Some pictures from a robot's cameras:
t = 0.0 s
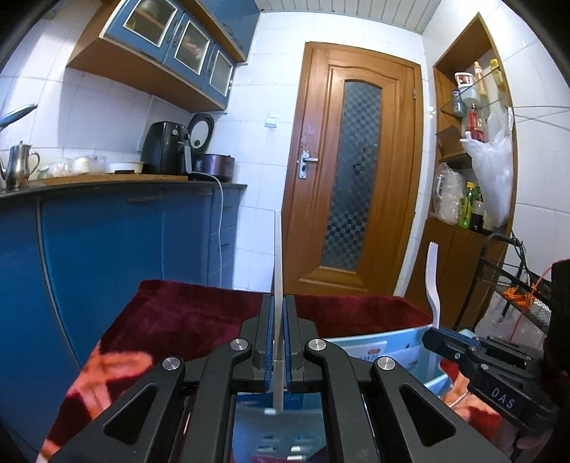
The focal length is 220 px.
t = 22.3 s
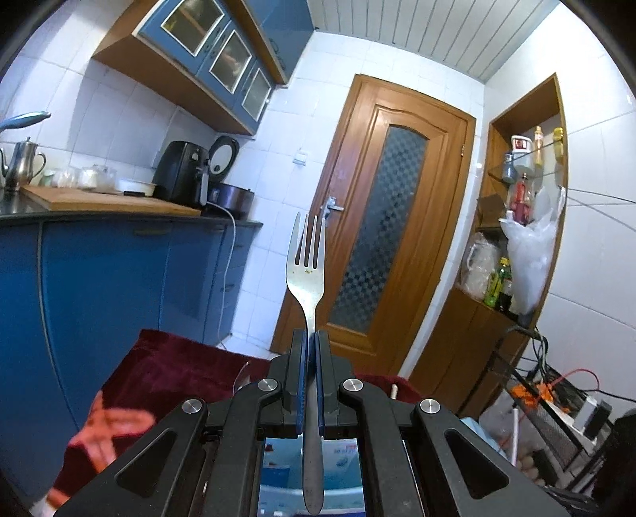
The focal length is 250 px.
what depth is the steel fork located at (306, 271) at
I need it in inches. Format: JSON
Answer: {"result_in": 6}
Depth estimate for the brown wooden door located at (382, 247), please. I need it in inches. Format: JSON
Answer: {"result_in": 54}
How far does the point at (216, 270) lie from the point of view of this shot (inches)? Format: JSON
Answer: {"result_in": 44}
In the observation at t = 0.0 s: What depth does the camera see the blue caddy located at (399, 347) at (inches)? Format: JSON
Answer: {"result_in": 6}
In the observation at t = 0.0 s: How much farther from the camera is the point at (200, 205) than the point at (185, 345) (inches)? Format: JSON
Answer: {"result_in": 28}
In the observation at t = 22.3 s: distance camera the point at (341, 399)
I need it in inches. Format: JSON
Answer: {"result_in": 3}
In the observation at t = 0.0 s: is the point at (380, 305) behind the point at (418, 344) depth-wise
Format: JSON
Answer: {"result": true}
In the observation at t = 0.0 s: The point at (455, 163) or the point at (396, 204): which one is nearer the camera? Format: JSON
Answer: {"result": "point at (455, 163)"}
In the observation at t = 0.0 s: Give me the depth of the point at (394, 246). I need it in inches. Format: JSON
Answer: {"result_in": 52}
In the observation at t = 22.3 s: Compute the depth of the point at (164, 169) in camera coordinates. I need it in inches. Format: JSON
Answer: {"result_in": 34}
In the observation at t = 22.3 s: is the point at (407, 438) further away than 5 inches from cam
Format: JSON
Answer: {"result": false}
